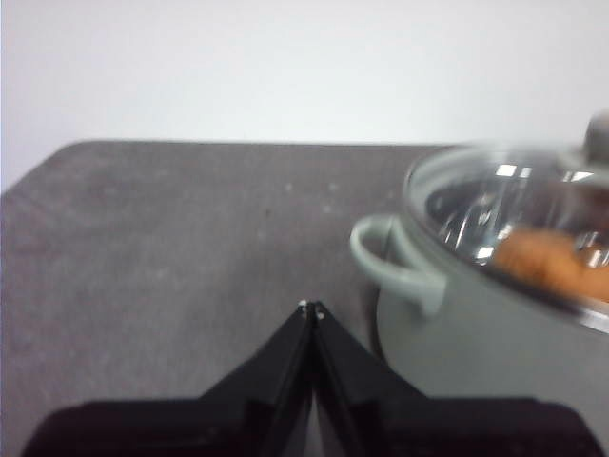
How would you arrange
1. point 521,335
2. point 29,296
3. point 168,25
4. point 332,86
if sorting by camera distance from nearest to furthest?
1. point 521,335
2. point 29,296
3. point 168,25
4. point 332,86

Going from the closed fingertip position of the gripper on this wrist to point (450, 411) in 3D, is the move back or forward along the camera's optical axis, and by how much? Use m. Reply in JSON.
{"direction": "back", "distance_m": 0.078}

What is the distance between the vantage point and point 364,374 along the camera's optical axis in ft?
0.285

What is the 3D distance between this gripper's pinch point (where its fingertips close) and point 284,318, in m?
0.245

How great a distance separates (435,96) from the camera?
74.7 centimetres

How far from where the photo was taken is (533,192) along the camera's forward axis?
14.10 inches

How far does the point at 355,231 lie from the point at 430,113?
0.568 meters

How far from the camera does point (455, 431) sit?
0.172 feet

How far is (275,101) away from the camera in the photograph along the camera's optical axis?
0.729 metres

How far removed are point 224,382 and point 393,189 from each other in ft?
1.781

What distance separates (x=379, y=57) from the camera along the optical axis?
2.318 feet

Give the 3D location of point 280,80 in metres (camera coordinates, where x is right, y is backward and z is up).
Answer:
(-0.052, -0.712, 0.245)

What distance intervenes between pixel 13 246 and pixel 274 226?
273mm

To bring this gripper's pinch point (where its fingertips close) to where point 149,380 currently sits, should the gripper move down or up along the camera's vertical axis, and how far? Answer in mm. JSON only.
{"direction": "down", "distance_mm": 81}

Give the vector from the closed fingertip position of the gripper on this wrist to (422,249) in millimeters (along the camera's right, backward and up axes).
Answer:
(62, -110, 15)

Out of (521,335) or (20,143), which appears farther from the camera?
(20,143)

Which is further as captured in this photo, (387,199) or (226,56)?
(226,56)

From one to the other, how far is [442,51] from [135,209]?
53.7cm

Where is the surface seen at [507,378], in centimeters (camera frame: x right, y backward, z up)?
(9.4, -20.9, -7.2)

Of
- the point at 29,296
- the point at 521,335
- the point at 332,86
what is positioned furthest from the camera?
the point at 332,86

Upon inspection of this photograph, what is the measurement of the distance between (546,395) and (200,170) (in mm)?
549

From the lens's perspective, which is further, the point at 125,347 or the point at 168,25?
the point at 168,25

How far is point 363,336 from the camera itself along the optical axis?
355 millimetres

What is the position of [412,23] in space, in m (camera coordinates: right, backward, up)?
(0.159, -0.684, 0.324)

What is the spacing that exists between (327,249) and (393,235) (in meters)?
0.199

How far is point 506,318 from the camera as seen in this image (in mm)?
199

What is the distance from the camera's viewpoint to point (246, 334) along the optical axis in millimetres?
352
